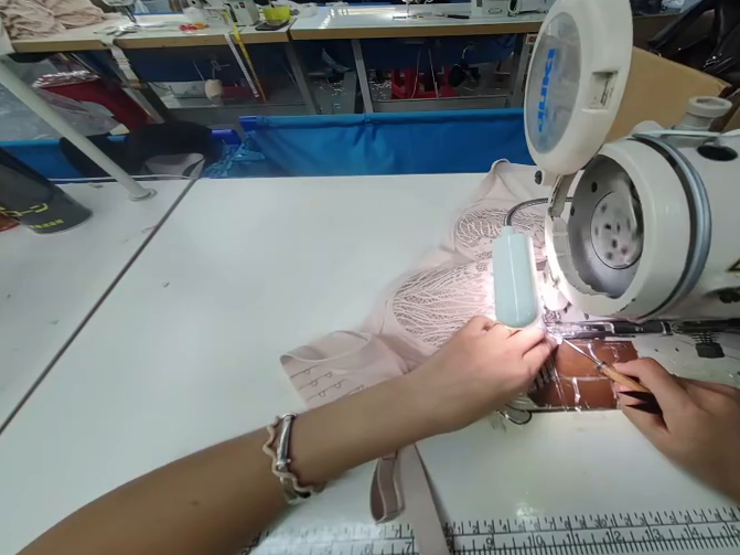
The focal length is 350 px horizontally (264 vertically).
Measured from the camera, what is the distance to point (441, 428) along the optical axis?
0.820ft

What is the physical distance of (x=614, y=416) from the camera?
26.6cm

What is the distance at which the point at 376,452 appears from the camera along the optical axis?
24.6 centimetres

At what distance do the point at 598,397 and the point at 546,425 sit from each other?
5.6 cm

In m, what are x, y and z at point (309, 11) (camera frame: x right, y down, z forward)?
(-0.245, -1.415, 1.323)

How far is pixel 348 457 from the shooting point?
0.788 ft

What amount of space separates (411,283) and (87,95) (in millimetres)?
2658

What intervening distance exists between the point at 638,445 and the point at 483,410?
13.0 centimetres

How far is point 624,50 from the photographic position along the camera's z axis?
0.349ft

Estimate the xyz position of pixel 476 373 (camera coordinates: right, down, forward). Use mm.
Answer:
(75, 89, 244)

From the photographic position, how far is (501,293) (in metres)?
0.215

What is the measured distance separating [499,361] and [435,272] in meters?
0.149

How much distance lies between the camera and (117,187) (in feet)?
1.909

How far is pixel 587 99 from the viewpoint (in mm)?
125

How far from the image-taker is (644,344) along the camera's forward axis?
294 millimetres

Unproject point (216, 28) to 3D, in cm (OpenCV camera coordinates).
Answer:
(-56.2, -122.2, 128.8)

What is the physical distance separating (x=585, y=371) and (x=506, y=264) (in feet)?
0.562
